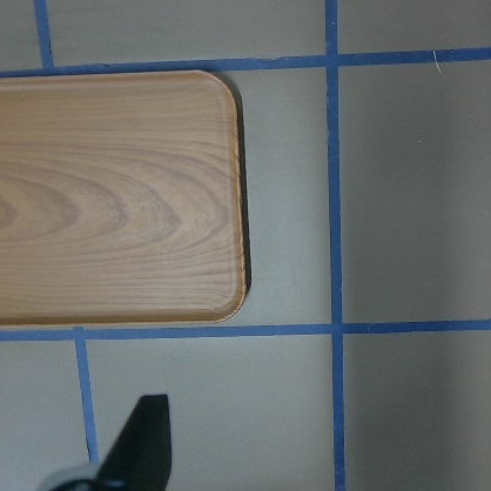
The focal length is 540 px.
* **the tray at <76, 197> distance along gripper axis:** 13.1 in
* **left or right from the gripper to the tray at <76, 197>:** left
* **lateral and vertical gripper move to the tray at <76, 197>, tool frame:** left by 8.0 in, then up by 1.4 in
